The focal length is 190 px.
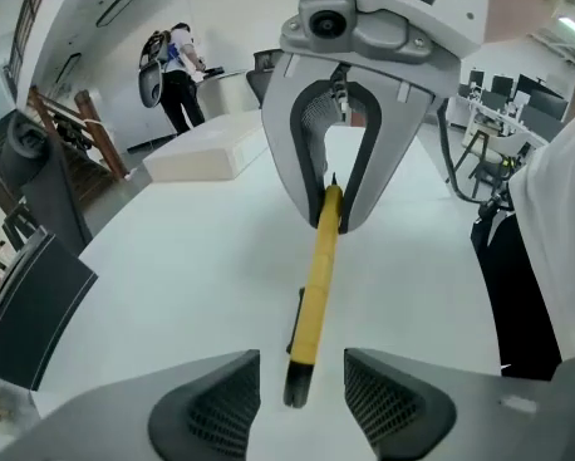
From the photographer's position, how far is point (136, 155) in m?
3.15

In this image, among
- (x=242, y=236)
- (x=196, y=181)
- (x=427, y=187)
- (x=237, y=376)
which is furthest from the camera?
(x=196, y=181)

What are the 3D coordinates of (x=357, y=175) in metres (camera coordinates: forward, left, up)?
(0.111, -0.042, 0.035)

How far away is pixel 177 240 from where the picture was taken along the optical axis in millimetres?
232

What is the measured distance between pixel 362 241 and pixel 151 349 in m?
0.23

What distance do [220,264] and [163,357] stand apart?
10.4 centimetres

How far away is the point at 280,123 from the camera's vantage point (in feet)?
0.38

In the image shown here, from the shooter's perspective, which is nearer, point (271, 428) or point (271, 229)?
point (271, 428)

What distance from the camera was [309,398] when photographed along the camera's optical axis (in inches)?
3.69

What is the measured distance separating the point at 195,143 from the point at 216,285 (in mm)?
314

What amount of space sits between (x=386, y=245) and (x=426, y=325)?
88 mm

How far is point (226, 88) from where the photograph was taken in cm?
187.1

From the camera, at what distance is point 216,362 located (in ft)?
0.27

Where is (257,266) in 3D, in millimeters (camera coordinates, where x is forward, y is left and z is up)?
(183, 29, -36)

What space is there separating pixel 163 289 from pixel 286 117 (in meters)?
0.20

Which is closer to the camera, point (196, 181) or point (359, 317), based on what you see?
point (359, 317)

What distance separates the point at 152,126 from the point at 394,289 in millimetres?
4509

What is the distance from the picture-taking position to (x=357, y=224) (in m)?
0.12

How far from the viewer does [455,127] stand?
2.57 meters

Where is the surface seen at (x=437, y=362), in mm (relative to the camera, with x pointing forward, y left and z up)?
(92, -109, -92)

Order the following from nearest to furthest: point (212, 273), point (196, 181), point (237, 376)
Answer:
point (237, 376) < point (212, 273) < point (196, 181)

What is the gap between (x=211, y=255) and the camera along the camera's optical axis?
8.01 inches
